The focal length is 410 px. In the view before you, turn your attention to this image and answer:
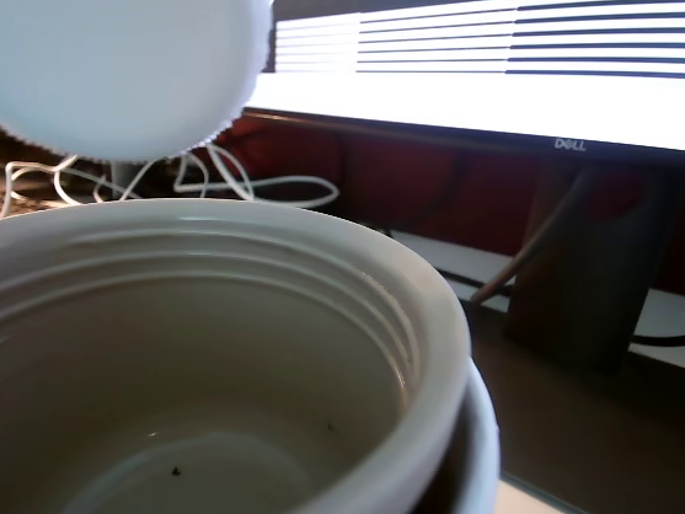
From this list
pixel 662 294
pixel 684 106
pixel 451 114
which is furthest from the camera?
pixel 662 294

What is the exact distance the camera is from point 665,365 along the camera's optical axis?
32.7 cm

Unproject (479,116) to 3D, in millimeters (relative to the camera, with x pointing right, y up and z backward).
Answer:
(86, 89, -260)

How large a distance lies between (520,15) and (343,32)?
0.134 m

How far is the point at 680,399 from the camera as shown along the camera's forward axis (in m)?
0.289

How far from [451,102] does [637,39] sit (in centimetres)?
10.1

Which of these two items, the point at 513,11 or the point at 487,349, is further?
the point at 487,349

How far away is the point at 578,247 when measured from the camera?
29.5 cm

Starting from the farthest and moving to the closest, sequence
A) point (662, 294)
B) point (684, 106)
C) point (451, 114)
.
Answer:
point (662, 294) → point (451, 114) → point (684, 106)

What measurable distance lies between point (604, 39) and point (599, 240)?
0.133 metres

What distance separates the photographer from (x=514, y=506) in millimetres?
211

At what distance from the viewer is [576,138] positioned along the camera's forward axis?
22.7 cm

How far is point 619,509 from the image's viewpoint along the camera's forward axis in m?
0.209

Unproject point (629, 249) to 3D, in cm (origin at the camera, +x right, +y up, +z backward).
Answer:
(19.6, 0.5, -28.1)

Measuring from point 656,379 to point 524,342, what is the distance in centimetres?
9.7

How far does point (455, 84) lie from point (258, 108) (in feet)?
0.646

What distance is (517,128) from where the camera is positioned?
24.6cm

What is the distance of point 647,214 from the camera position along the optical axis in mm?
272

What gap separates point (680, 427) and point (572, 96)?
0.741ft

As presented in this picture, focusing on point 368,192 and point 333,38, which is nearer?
point 333,38

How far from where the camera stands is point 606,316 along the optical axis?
0.982 feet

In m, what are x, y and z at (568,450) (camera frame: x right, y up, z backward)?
(0.137, -0.118, -0.245)
